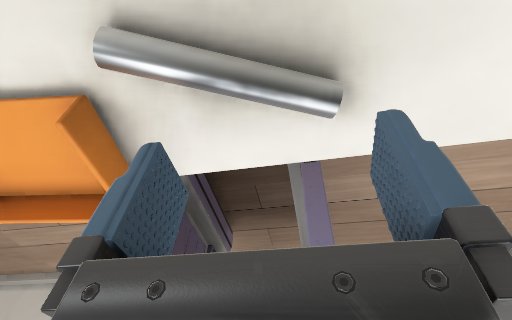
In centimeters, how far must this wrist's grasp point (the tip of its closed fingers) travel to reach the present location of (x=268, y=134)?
4.8

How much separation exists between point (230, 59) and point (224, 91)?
0.015m

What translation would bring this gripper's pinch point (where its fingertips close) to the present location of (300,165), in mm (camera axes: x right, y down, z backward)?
(134, 18, -726)

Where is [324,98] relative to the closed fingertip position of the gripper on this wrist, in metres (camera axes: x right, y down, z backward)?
(0.028, -0.030, -0.005)

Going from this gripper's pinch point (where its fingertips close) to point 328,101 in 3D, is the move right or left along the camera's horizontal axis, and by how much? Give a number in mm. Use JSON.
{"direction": "right", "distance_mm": 30}

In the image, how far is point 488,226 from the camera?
0.215 feet

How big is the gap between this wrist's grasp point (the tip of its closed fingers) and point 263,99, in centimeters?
3.1

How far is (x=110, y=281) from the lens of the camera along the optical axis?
69 mm

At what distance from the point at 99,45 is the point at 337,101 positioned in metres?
0.115

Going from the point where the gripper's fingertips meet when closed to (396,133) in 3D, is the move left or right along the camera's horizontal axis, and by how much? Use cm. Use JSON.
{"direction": "right", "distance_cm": 4.5}

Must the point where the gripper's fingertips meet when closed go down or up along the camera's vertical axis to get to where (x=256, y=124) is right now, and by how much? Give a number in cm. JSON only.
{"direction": "up", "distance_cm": 2.2}

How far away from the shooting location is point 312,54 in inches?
5.54

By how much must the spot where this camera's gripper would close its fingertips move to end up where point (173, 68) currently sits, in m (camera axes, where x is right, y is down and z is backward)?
(-0.045, -0.043, 0.002)

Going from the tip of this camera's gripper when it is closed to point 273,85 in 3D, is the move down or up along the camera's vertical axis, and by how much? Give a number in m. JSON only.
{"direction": "up", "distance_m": 0.036}

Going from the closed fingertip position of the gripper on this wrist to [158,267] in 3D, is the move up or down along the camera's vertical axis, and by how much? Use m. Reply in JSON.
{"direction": "down", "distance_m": 0.028}

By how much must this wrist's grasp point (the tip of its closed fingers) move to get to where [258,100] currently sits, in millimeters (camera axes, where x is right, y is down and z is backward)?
(-5, -30, -8)

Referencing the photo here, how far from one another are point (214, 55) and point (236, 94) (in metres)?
0.021

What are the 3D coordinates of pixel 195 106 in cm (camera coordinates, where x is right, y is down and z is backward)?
(-3.7, -3.2, -16.5)

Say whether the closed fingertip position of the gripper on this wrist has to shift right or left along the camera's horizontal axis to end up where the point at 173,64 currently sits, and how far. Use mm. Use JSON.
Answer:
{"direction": "left", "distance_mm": 45}

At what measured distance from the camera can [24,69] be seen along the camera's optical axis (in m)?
0.155
